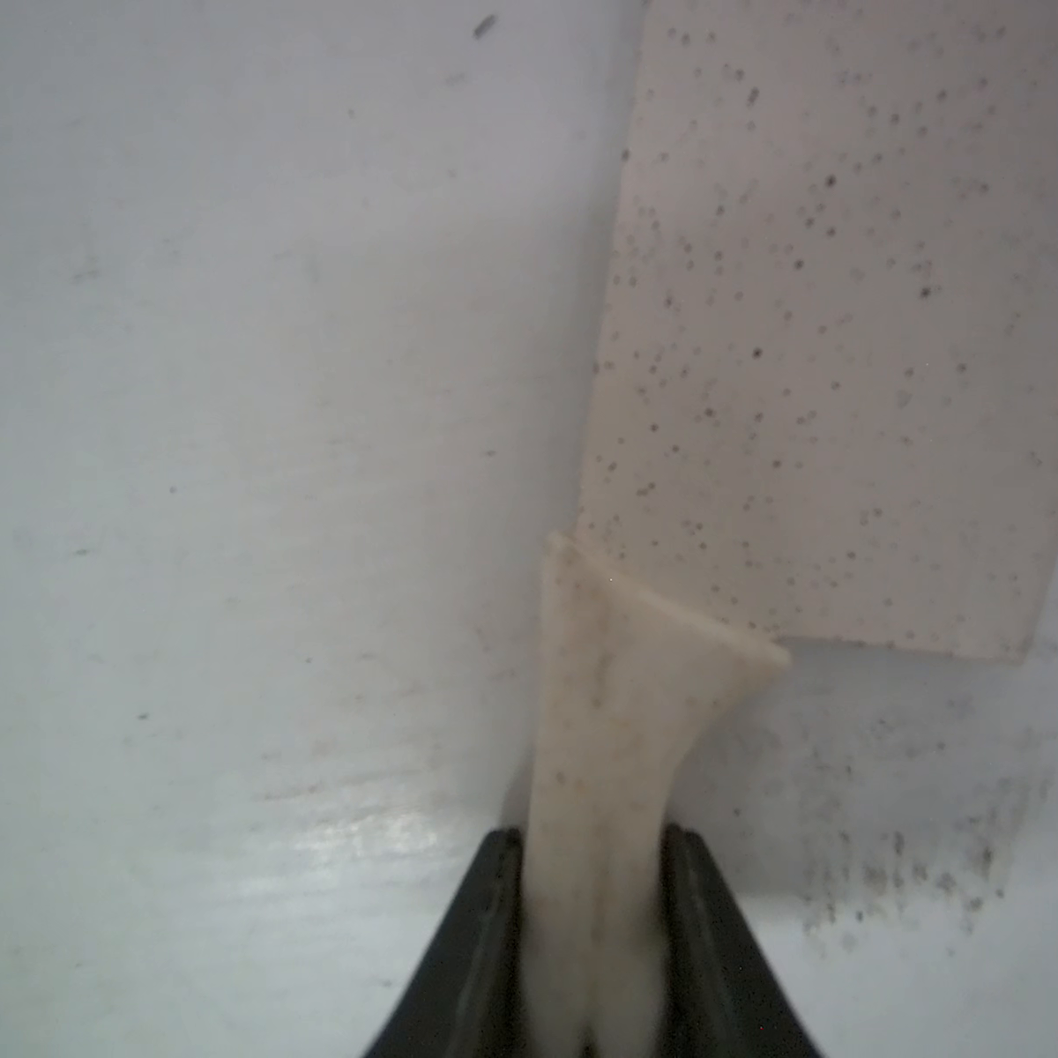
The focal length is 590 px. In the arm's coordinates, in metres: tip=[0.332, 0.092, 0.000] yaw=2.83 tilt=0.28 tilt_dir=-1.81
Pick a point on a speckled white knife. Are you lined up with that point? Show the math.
Speckled white knife: pixel (866, 348)
Going straight down, the gripper lands at: (578, 865)
Gap right in the picture ≈ 0.037 m
Gap up in the picture ≈ 0.075 m
Picture right, in the arm's axes = (cos(yaw), sin(yaw)) = (cos(2.83), sin(2.83)) = (-0.952, 0.307)
Picture up, in the arm's axes = (-sin(yaw), cos(yaw)) = (-0.307, -0.952)
Move = gap right × picture right + gap up × picture up = 0.037 × (-0.952, 0.307) + 0.075 × (-0.307, -0.952) = (-0.058, -0.060) m
Goal = tip + move = (0.332, 0.092) + (-0.058, -0.060) = (0.274, 0.032) m
Distance to move = √((-0.058)² + (-0.060)²) = 0.083 m
Lined up (within 0.02 m)? 0.083 ≥ 0.02, so no
